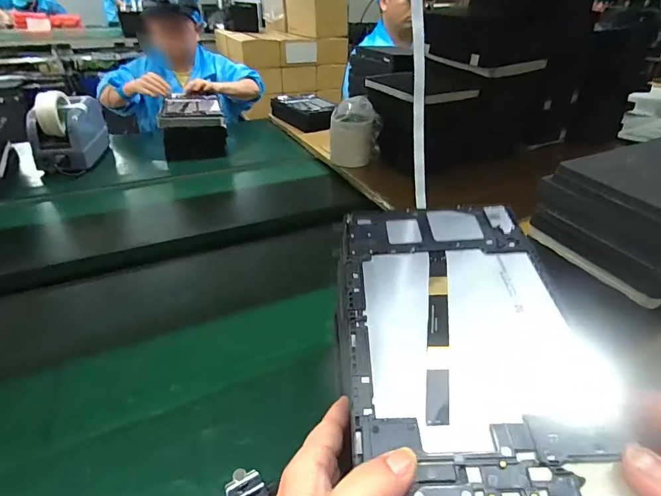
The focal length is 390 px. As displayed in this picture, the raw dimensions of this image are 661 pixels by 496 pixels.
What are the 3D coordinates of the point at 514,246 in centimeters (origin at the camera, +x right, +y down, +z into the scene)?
(15.0, -0.1, 31.8)

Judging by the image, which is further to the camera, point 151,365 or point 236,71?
point 236,71

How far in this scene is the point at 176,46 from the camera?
120.5 cm

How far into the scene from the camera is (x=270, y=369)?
1.505 ft

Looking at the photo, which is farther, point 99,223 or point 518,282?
point 99,223

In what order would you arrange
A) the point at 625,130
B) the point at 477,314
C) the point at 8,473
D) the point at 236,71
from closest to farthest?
the point at 477,314 < the point at 8,473 < the point at 625,130 < the point at 236,71

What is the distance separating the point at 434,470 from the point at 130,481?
0.961 feet

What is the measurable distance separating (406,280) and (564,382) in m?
0.12

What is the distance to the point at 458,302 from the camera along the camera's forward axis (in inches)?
11.13

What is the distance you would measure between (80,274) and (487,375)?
0.61 m

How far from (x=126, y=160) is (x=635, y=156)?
4.412 feet

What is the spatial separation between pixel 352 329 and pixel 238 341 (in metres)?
0.28

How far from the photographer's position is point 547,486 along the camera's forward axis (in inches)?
7.57

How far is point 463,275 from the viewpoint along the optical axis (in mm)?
302

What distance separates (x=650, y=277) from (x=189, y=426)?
48.8 centimetres

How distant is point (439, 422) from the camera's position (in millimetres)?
221

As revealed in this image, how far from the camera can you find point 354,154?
0.88m

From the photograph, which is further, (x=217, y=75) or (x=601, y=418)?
(x=217, y=75)

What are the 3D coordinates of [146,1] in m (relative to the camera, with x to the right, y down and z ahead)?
(-0.520, -0.698, 1.110)

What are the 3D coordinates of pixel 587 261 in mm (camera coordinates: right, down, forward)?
(294, 16, 448)

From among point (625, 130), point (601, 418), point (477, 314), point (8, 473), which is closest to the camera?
point (601, 418)

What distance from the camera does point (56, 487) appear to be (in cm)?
34.5

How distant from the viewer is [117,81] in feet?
3.81
